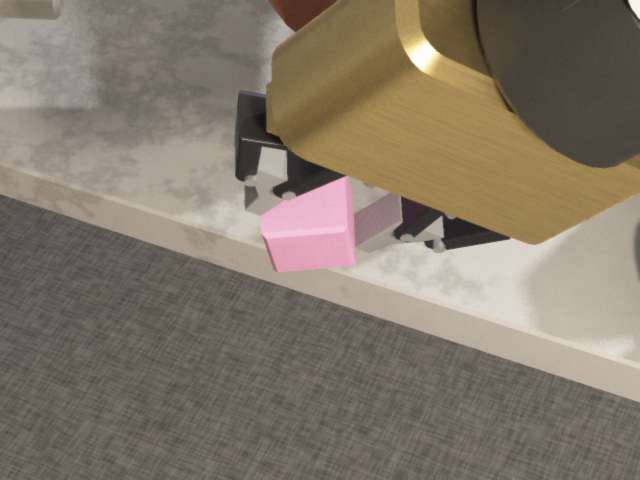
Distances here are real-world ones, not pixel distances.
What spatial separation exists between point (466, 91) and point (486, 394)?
1.577m

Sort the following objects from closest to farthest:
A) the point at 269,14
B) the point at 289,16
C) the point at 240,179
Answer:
the point at 240,179 < the point at 289,16 < the point at 269,14

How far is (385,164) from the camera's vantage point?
1.463 feet

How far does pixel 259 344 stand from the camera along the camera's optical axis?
2029 mm

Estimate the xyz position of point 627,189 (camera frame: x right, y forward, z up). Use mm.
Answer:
(94, 465, 15)

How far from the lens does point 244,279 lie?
2115 mm

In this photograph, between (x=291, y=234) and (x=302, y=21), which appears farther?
(x=302, y=21)

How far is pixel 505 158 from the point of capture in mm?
445

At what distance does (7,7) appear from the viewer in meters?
0.844

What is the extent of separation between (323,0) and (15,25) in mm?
273

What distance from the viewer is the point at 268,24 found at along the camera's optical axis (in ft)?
3.336

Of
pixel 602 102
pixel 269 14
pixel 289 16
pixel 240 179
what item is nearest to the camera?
pixel 602 102

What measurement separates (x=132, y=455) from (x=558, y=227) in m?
1.475

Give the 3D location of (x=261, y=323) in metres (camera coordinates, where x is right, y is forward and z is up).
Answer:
(-0.079, 2.056, -0.113)

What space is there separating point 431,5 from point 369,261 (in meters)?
0.454

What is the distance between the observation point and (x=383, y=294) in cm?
85.0

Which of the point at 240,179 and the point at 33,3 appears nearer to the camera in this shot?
the point at 240,179

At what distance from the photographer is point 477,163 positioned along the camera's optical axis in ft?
1.467

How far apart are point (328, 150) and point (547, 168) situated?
6.7 cm

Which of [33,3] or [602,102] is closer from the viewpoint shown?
[602,102]

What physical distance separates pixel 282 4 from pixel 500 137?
416 mm

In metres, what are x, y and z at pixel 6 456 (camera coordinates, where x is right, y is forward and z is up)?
(-0.393, 1.903, -0.271)

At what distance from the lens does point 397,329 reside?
2.044 meters
